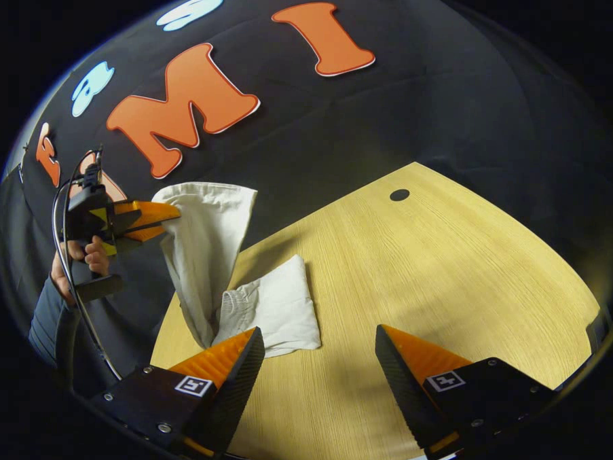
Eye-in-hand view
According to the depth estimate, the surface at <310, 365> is 29.9 cm from the camera.
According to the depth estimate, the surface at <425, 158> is 60.4 cm from the camera.
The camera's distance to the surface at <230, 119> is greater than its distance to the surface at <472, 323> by 23.3 cm.
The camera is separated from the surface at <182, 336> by 57.4 cm.
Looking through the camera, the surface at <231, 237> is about 42.9 cm away.
